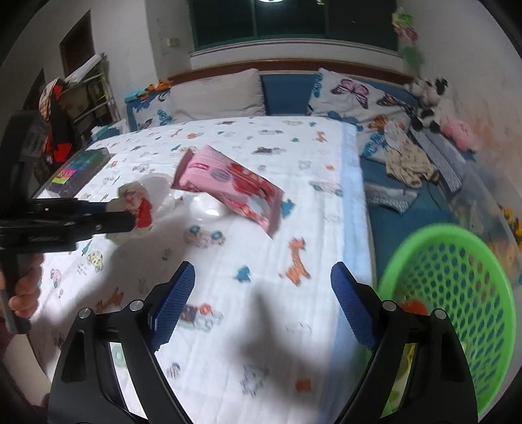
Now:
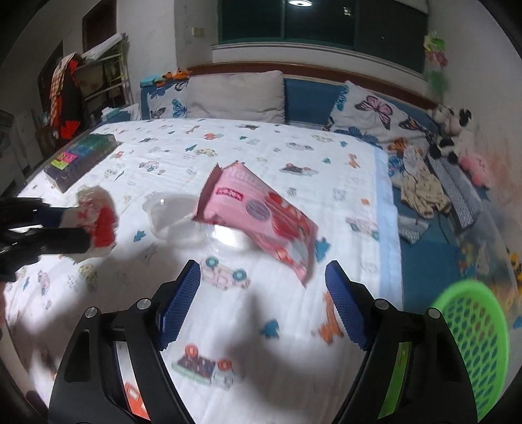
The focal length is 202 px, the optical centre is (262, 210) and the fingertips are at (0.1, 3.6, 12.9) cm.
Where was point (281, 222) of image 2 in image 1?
[242, 183]
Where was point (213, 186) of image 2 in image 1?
[186, 164]
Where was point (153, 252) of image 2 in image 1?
[148, 230]
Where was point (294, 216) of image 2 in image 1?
[255, 180]
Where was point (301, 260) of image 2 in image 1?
[263, 212]
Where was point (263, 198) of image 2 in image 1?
[226, 167]
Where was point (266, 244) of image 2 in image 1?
[231, 202]
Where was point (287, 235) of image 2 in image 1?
[246, 192]
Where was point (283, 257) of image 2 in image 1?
[247, 212]
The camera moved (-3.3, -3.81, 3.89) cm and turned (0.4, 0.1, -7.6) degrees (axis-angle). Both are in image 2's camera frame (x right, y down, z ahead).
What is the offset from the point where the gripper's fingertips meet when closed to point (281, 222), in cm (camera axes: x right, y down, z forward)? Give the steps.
In image 1: (242, 183)
Lens distortion: small
With the camera's turn undone = (242, 183) rotated by (-0.4, -0.1, 7.6) degrees = (245, 182)
Disparity in y = 182 - 222 = -40 px
Pixels from centre = 182 - 210 = -28 px
Depth = (focal length * move down - pixels from centre * move ahead) / disparity = (202 * (-3.81) - (-28) * 3.89) / (-40) = (-769.62 - (-108.92)) / (-40) = -660.7 / (-40) = 16.5 cm
Right of the camera = (x - centre x) * depth / focal length = (281 - 262) * 16.5 / 202 = 1.6 cm
Down from the camera = (y - centre y) * depth / focal length = (222 - 210) * 16.5 / 202 = 1.0 cm
Offset = (right, down, depth) - fingertips = (1.6, 1.0, 16.5) - (0.1, 3.6, 12.9) = (1.5, -2.6, 3.6) cm
If I closed now, would that point be between the fingertips? no
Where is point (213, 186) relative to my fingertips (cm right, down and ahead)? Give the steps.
In image 1: (186, 164)
Lens distortion: too large to triangulate
Estimated depth ≈ 15.9 cm
Right of the camera = (x - centre x) * depth / focal length = (213 - 262) * 15.9 / 202 = -3.9 cm
Down from the camera = (y - centre y) * depth / focal length = (186 - 210) * 15.9 / 202 = -1.9 cm
Offset = (right, down, depth) - fingertips = (-3.9, -1.9, 15.9) - (0.1, 3.6, 12.9) = (-4.0, -5.5, 3.0) cm
If I closed now, would that point be between the fingertips? no
